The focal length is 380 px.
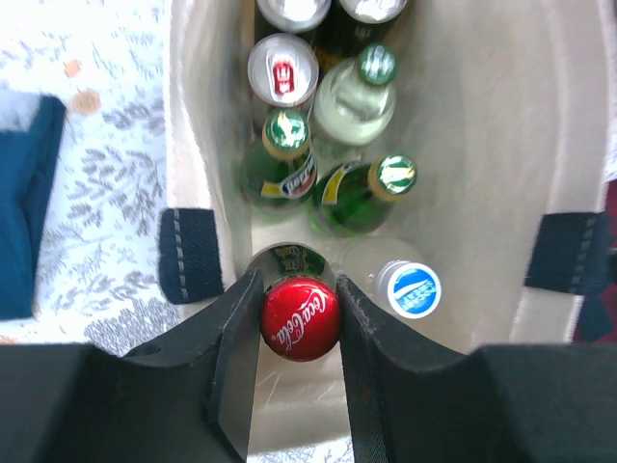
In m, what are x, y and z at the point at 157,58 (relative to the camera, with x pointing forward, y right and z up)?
(0.398, -0.152, 0.187)

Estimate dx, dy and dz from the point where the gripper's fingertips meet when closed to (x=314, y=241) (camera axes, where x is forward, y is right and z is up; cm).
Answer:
(25.2, 1.6, 1.1)

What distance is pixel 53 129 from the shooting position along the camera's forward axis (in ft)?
1.225

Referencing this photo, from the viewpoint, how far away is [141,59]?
396 millimetres

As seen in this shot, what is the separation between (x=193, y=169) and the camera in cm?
16.1

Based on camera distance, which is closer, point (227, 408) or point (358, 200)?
point (227, 408)

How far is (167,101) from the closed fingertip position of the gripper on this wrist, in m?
0.089

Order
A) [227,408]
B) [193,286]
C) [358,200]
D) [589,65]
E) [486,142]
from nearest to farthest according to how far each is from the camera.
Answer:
[227,408], [193,286], [589,65], [486,142], [358,200]

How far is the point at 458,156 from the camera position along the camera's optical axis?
0.262 m

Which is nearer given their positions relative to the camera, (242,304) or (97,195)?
(242,304)

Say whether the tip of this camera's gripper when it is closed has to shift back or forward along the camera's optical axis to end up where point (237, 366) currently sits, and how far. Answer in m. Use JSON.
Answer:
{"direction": "back", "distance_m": 0.052}

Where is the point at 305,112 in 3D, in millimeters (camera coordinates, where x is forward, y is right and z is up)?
(304, 3, 98)

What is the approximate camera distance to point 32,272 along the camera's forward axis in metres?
0.363

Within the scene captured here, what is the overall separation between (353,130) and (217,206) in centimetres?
15.8

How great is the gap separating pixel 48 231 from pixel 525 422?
0.444 metres

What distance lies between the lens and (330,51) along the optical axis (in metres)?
0.315

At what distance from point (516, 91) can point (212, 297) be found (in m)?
0.201

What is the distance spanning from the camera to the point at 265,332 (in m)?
0.122

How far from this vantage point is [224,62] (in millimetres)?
259

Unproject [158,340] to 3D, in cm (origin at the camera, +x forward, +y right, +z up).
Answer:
(8.1, -3.0, -2.3)

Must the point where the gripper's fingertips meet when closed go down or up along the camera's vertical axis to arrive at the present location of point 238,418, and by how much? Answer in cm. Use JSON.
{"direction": "down", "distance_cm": 3.1}

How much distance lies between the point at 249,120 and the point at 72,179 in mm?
191

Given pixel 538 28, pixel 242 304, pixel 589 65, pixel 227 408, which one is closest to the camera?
pixel 227 408

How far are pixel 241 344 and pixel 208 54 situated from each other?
0.178 metres

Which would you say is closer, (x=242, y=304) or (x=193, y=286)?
(x=242, y=304)

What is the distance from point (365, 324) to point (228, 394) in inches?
1.41

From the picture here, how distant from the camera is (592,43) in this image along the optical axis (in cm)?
17.4
